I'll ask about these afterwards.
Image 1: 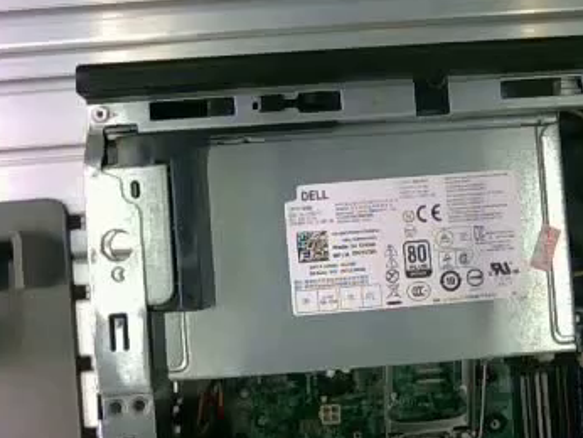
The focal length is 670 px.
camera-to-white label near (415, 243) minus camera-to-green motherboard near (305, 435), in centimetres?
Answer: About -13.2 cm
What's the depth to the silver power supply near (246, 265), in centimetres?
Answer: About 21.9 cm
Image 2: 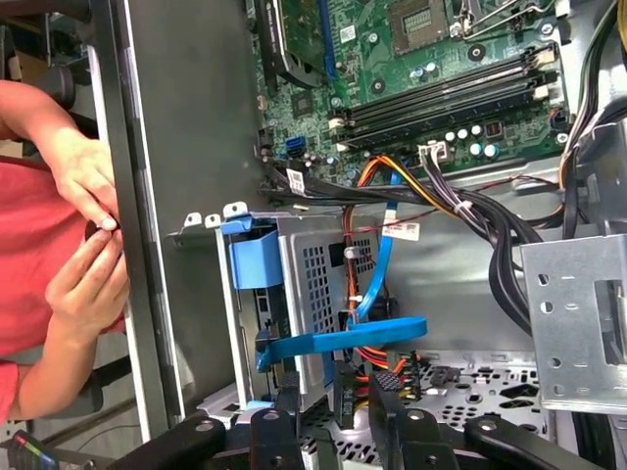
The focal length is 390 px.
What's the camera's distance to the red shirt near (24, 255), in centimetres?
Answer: About 62.4 cm
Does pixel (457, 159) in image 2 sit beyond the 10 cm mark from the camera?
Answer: Yes
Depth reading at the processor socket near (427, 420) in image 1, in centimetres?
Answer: About 35.3 cm
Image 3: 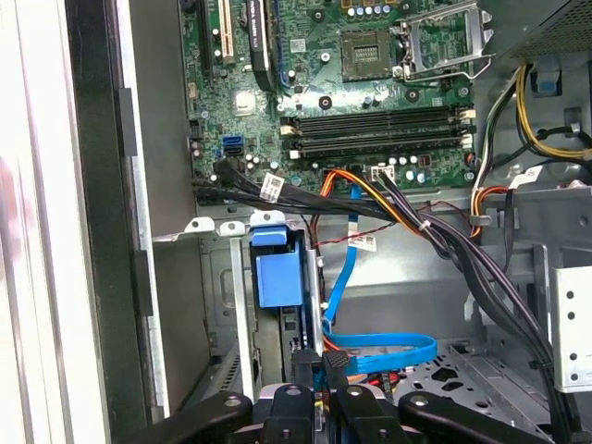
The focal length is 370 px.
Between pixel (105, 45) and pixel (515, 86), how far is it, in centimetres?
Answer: About 30.2 cm
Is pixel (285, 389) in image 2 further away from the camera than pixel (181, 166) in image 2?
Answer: No
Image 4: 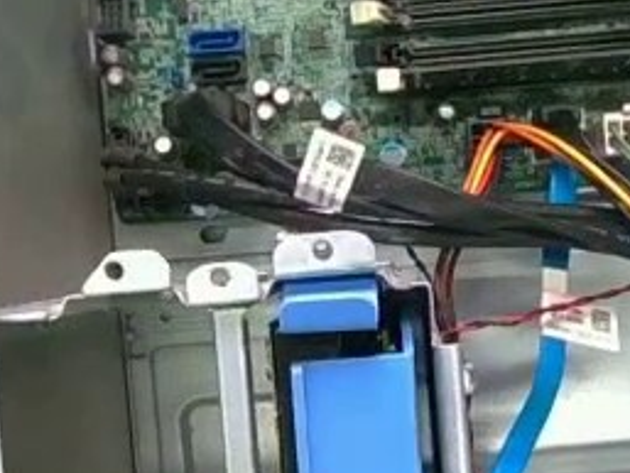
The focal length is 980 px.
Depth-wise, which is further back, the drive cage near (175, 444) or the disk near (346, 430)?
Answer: The drive cage
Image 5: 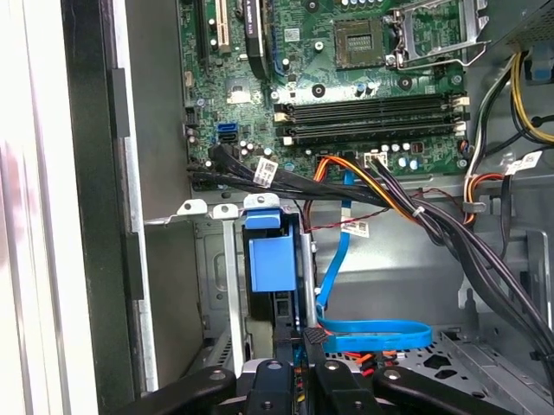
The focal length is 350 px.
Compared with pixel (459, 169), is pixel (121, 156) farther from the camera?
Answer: No
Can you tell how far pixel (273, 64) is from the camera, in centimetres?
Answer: About 29.1 cm
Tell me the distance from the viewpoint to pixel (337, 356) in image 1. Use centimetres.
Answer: About 21.7 cm
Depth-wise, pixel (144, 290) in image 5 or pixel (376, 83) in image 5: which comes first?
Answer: Pixel (144, 290) in image 5
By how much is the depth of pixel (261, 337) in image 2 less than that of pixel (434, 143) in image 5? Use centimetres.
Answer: 8.6 cm
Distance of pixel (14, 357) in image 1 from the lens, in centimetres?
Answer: About 36.7 cm
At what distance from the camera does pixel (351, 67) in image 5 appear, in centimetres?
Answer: About 29.8 cm
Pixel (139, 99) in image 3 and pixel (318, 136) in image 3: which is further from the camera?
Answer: Pixel (318, 136) in image 3
